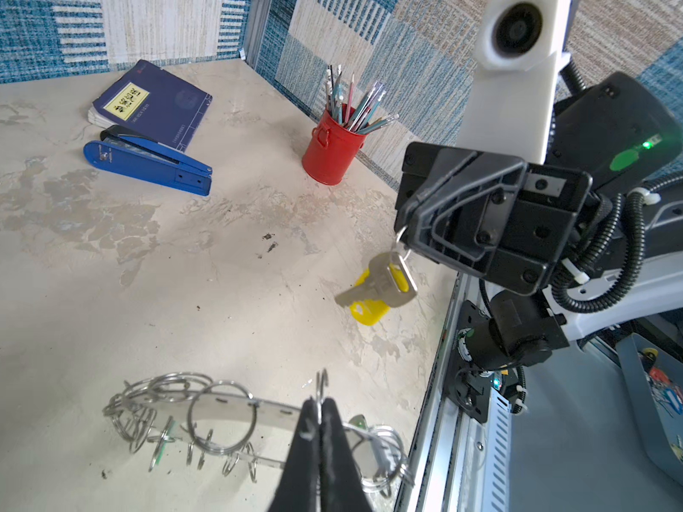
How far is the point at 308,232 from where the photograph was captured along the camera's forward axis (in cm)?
47.8

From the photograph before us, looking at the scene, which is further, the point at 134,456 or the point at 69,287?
the point at 69,287

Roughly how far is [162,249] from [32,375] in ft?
0.52

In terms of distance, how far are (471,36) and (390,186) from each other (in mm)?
319

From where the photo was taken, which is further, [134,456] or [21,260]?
[21,260]

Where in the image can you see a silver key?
(381, 284)

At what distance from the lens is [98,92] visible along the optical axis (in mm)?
420

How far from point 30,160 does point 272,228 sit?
30.6cm

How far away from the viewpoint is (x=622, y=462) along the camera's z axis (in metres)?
0.54

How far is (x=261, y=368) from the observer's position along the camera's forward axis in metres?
0.32

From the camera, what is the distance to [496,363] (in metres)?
0.45

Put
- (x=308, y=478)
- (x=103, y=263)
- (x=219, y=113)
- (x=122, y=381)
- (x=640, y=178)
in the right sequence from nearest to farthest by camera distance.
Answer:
(x=308, y=478)
(x=640, y=178)
(x=122, y=381)
(x=103, y=263)
(x=219, y=113)

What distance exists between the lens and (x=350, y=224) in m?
0.54

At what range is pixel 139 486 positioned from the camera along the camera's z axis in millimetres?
227

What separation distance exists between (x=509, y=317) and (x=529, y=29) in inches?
13.72

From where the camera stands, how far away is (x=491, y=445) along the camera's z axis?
42.5 centimetres

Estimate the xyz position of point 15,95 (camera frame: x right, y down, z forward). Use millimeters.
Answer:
(-448, -206, 349)

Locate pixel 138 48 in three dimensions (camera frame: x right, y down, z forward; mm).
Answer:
(-387, -369, 503)
